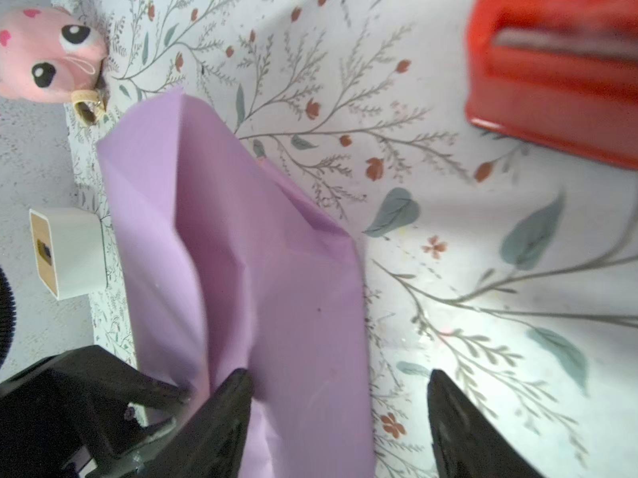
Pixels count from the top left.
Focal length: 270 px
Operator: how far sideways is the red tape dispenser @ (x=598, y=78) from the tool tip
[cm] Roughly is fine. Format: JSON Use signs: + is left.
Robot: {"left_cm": -5}
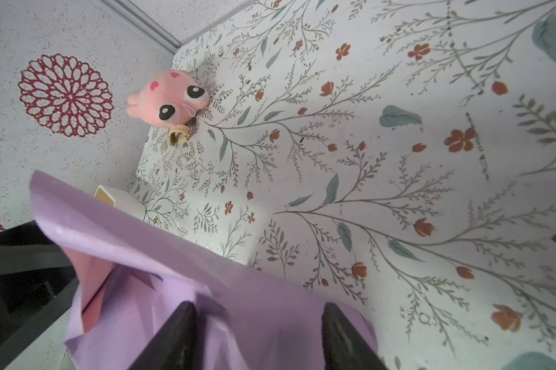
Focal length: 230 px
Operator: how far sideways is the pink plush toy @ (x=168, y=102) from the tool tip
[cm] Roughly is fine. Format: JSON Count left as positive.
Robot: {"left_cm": 14}
